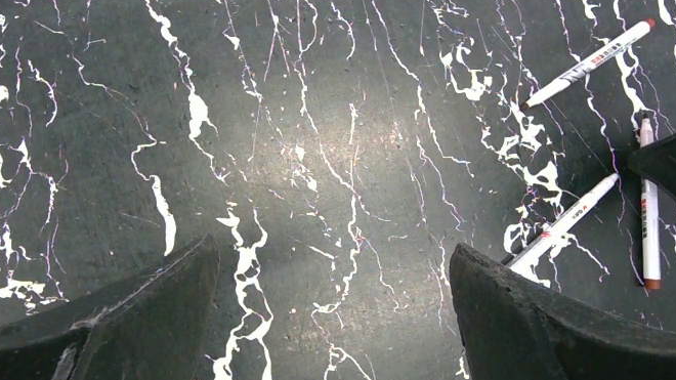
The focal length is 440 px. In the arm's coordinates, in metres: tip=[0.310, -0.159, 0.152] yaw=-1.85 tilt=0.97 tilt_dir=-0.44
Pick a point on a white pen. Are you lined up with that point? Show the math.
White pen: at (639, 31)
Where the gripper would land if lowered vertically: (288, 240)
Error right in the image ≈ 0.263 m
Error up in the image ≈ 0.156 m
Image right, in the arm's axes = (cos(yaw), sin(yaw)) = (cos(-1.85), sin(-1.85)) = (-0.276, -0.961)
Image up, in the arm's axes = (-sin(yaw), cos(yaw)) = (0.961, -0.276)
Move = error right * image right + error up * image up = 0.263 * (-0.276, -0.961) + 0.156 * (0.961, -0.276) = (0.077, -0.296) m
Goal = tip + move = (0.310, -0.159) + (0.077, -0.296) = (0.387, -0.455) m
Length of the move = sqrt(0.077^2 + (-0.296)^2) = 0.306 m
Lined up (within 0.02 m)? 0.306 >= 0.02, so no
